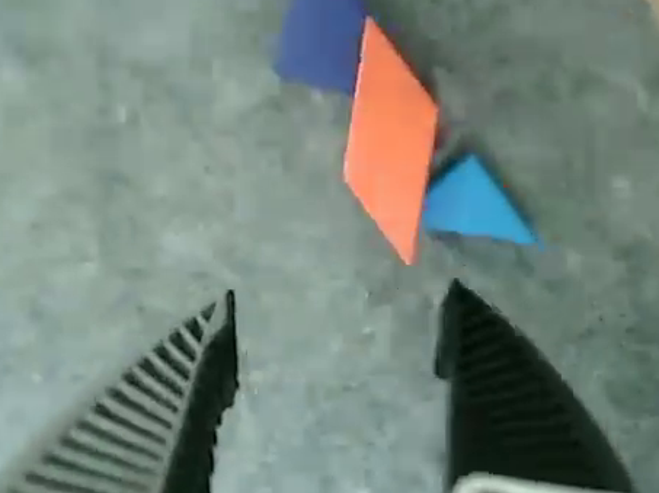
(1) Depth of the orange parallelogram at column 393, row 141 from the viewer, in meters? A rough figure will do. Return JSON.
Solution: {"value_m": 0.19}
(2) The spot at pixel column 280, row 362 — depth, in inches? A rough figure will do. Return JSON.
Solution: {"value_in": 9}
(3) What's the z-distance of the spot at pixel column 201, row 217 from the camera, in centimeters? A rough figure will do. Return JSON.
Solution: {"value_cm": 22}
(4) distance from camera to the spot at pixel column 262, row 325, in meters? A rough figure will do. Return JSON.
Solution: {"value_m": 0.23}
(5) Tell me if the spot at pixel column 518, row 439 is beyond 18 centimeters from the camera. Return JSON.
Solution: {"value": false}
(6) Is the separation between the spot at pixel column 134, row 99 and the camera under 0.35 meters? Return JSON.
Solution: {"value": true}
